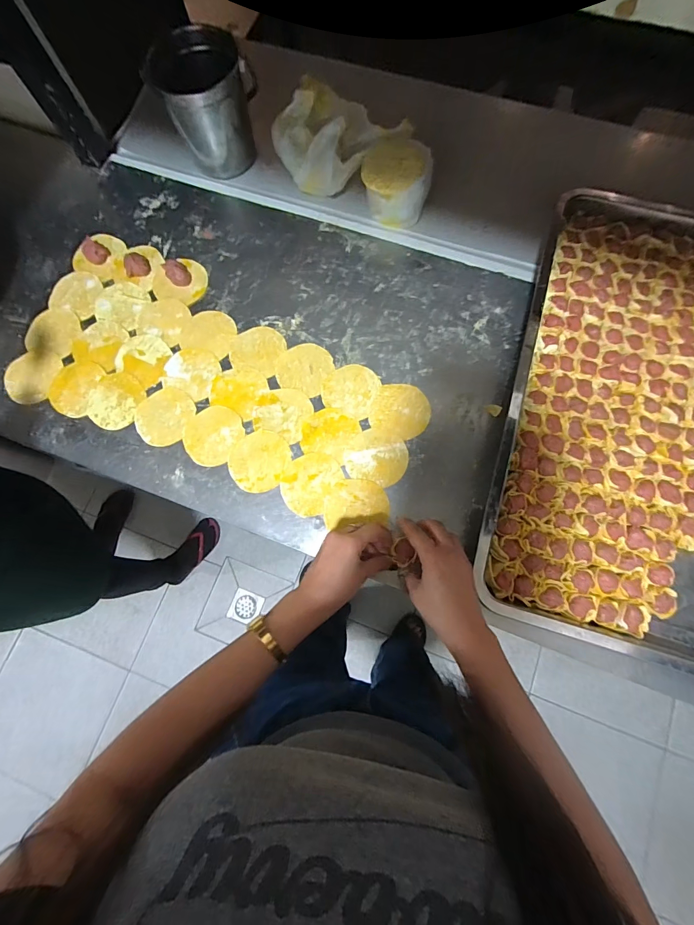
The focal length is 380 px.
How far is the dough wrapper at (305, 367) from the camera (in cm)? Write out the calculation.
Edges: (281, 357), (330, 374)
True size ≈ 7.5 cm
Apparent size = √((330 - 281)² + (374 - 357)²) = 52 px
Distance = focal length × true size / apparent size = 380 × 7.5 / 52 = 54.8 cm
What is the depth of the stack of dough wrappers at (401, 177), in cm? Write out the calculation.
Edges: (397, 136), (396, 228)
True size ≈ 13.8 cm
Apparent size = √((397 - 396)² + (228 - 136)²) = 92 px
Distance = focal length × true size / apparent size = 380 × 13.8 / 92 = 57.0 cm
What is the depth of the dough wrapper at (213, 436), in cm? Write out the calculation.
Edges: (182, 435), (245, 435)
True size ≈ 8.6 cm
Apparent size = 245 - 182 = 63 px
Distance = focal length × true size / apparent size = 380 × 8.6 / 63 = 51.9 cm
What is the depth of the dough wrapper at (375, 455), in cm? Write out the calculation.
Edges: (345, 451), (405, 473)
True size ≈ 8.6 cm
Apparent size = √((405 - 345)² + (473 - 451)²) = 64 px
Distance = focal length × true size / apparent size = 380 × 8.6 / 64 = 51.1 cm
